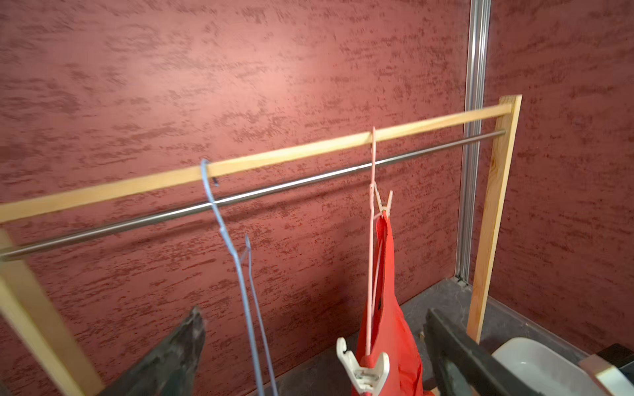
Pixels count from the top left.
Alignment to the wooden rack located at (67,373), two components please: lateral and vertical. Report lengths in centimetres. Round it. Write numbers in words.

Left by twenty-four centimetres / down by fifteen centimetres.

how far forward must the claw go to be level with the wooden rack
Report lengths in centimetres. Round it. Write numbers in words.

Six centimetres.

